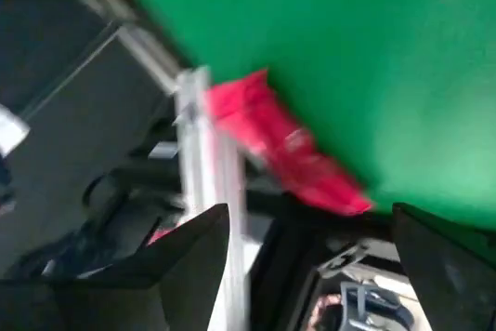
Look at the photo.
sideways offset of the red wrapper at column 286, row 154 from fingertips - 1.1 cm to the left
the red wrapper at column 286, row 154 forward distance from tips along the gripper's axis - 2.2 cm
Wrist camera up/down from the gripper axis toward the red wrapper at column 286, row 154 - up
